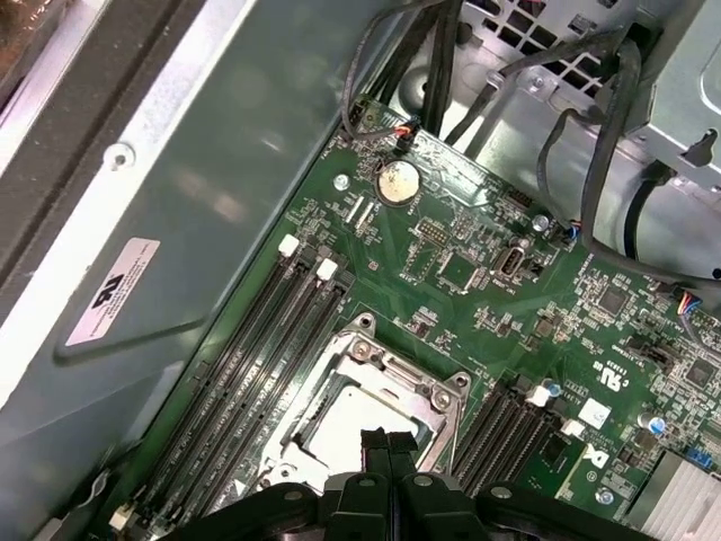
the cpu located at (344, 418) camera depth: 8.3 inches
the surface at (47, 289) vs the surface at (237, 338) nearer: The surface at (47, 289)
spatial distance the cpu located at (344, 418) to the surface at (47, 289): 6.3 inches
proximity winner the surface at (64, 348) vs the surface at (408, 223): The surface at (64, 348)
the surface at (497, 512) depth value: 4.0 inches
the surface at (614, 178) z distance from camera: 9.3 inches
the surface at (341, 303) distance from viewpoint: 8.6 inches
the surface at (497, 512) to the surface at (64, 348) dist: 4.2 inches
